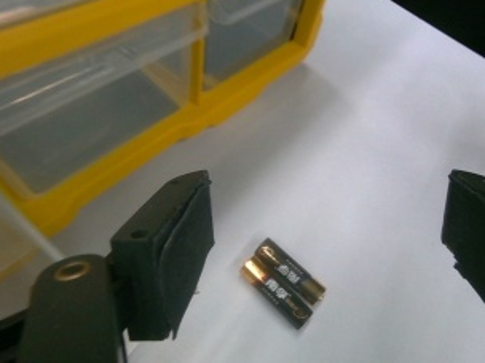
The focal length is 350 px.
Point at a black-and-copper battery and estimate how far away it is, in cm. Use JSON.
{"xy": [292, 308], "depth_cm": 20.0}
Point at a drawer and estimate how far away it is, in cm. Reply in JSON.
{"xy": [39, 140], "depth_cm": 16.1}
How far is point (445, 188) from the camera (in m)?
0.297
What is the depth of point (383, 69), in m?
0.366
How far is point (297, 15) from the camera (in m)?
0.292
